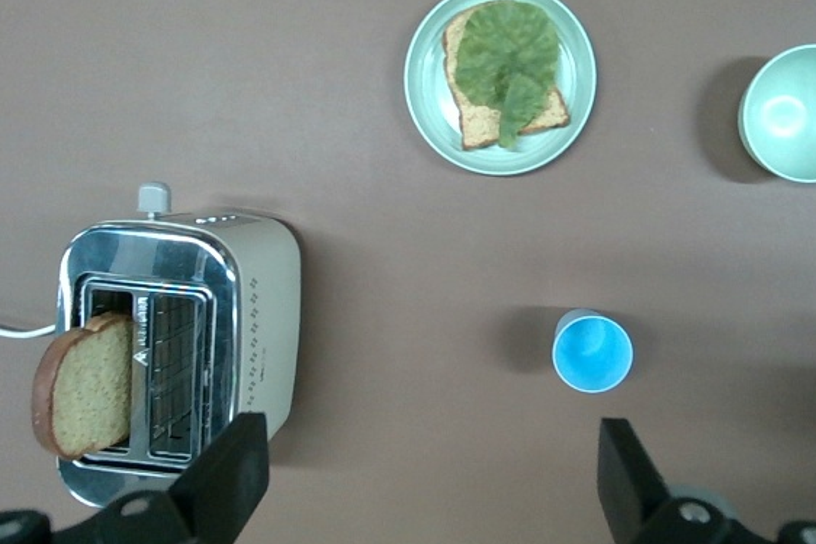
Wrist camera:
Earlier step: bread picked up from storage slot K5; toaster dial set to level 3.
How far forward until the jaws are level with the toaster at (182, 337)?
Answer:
~34.6cm
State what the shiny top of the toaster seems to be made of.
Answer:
Polished metal
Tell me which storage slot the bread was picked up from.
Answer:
The bread was picked up from storage slot K5.
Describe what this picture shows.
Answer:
A toaster with a slice of bread sticking out of it sits on a grey-brown surface with a plate of bread and lettuce, a blue cup and a pale green bowl, while dark gripper fingers show at the bottom edge.
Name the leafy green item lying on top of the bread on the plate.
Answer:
A lettuce leaf
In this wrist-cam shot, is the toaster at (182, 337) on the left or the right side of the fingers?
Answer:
Left
